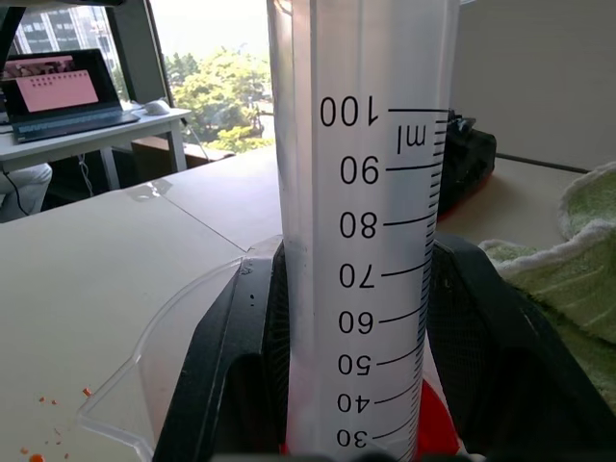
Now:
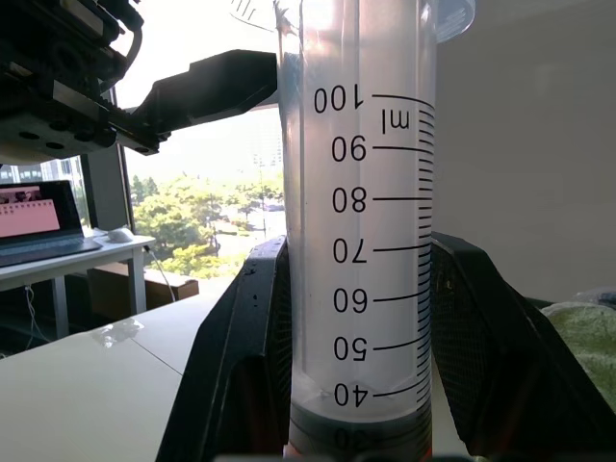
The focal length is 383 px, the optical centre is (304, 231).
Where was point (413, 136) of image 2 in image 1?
moved
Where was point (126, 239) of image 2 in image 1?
[163, 111]
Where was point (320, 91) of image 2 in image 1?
moved
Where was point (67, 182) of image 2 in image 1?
[98, 51]
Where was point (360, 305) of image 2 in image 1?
moved
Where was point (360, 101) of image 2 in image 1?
moved
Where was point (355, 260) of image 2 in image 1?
moved
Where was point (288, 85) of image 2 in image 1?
moved
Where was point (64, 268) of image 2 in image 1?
[106, 139]
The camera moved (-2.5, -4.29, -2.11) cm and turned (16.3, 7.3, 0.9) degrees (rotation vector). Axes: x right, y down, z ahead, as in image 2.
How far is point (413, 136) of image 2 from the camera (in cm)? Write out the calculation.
Match in image 1: it moved, so can't triangulate
Depth ≈ 7.2 cm
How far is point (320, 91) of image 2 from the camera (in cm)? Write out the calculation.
Match in image 1: it moved, so can't triangulate
Depth ≈ 7.1 cm
